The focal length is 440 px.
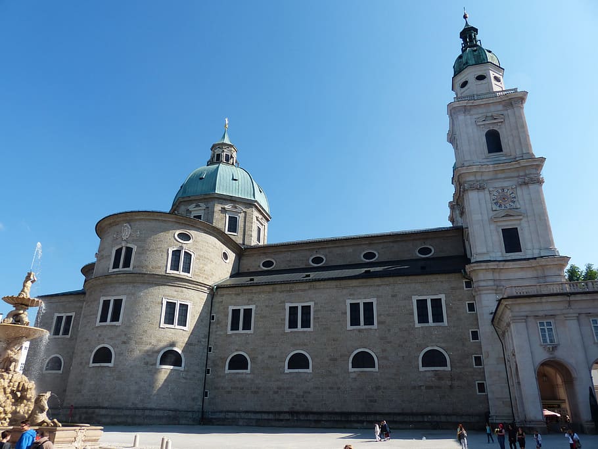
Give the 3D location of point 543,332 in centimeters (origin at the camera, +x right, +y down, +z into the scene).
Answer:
(1201, 530, 2162)

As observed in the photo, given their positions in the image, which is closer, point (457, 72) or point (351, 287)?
point (351, 287)

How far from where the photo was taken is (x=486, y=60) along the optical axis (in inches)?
1394

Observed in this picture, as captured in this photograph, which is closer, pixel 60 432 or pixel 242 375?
pixel 60 432

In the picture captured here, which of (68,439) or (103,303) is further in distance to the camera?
(103,303)

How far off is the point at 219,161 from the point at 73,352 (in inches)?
917

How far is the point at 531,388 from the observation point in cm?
2075

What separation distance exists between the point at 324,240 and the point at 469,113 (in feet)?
49.0

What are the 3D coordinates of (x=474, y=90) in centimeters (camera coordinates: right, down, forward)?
(1394, -1067, 3500)

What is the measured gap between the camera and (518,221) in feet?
95.5

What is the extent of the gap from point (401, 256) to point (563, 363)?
561 inches

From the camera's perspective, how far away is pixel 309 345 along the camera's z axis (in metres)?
28.8

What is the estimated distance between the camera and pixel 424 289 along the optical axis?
2836cm

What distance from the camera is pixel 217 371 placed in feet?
98.2

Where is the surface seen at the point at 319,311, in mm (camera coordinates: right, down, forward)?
(1395, 5889, 29625)

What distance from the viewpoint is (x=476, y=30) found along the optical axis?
39188 mm

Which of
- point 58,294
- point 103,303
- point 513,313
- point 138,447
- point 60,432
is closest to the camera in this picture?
point 60,432

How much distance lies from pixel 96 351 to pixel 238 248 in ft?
44.0

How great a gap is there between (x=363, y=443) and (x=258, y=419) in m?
10.9

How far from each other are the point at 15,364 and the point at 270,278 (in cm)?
1891

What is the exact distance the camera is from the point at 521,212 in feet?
96.2

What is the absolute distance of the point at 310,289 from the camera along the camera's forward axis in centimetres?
3045

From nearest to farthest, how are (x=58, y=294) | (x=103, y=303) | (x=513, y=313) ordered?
(x=513, y=313)
(x=103, y=303)
(x=58, y=294)
